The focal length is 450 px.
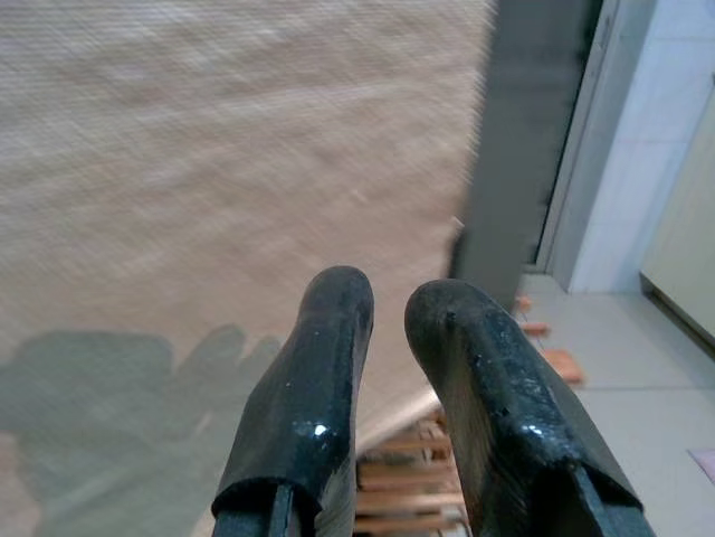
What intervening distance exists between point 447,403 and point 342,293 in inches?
1.12

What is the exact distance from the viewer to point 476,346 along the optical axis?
2.76 inches

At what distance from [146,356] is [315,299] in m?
0.120

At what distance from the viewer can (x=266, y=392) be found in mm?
64

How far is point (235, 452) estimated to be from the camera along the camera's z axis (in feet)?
0.200

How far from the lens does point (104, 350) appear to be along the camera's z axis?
165 millimetres

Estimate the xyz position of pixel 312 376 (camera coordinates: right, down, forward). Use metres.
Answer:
(-0.006, 0.015, 0.064)

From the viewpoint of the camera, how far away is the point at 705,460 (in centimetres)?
95.9

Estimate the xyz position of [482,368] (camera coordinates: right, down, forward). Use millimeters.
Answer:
(19, 15, 66)

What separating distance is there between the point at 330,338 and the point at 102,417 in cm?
14.9

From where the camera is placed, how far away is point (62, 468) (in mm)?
178

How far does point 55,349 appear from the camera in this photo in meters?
0.156

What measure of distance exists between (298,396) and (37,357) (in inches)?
5.51

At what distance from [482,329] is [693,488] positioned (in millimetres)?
1185

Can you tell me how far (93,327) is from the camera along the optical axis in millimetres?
160

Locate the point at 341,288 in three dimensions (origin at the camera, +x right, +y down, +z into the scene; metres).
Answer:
(-0.003, 0.004, 0.091)

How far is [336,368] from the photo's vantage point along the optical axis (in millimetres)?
66
